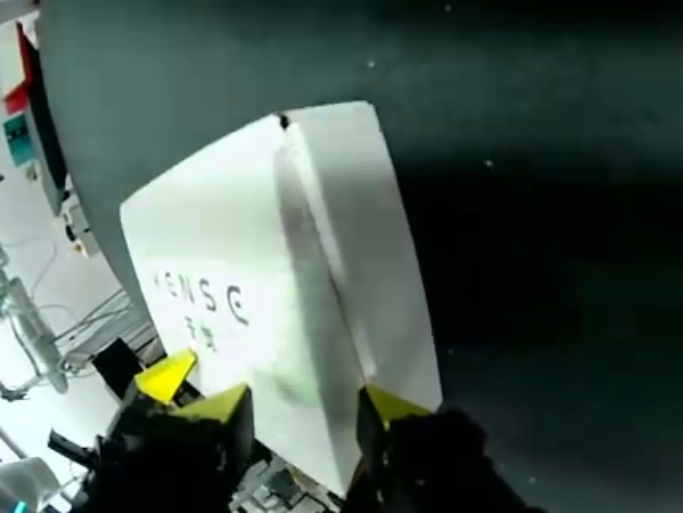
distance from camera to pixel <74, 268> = 222.4 centimetres.
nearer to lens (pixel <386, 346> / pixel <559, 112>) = Pixel <559, 112>.
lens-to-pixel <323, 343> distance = 10.4 centimetres.
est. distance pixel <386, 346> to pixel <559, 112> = 9.5 centimetres.
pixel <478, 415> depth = 14.4 centimetres.
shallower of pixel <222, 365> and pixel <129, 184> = Pixel <222, 365>.
